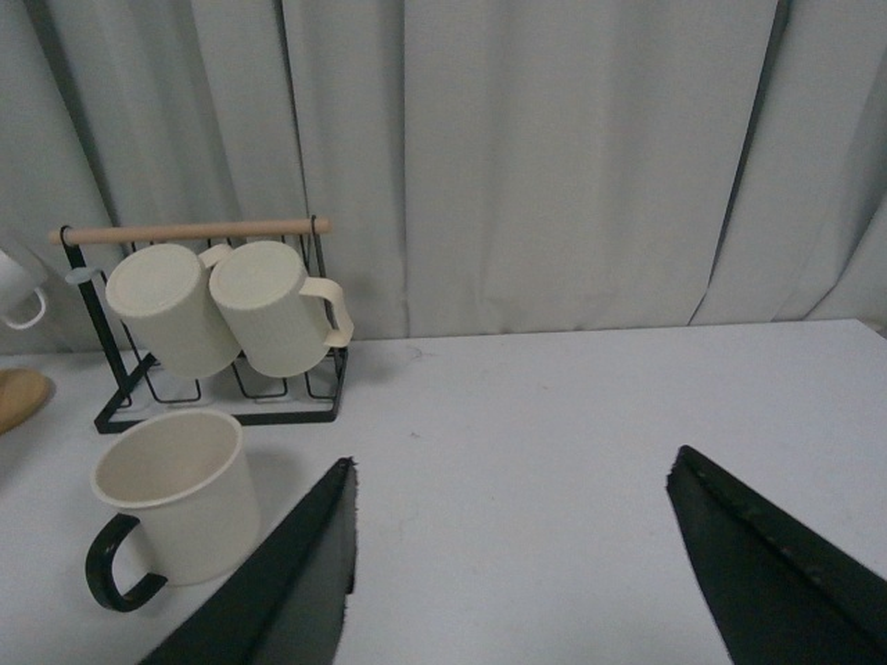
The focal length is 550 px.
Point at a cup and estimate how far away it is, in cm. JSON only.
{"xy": [173, 474], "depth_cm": 40.5}
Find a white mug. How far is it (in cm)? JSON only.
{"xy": [155, 291], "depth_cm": 42.1}
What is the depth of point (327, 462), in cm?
47.7
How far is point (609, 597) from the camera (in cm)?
35.9
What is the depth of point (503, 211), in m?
0.557
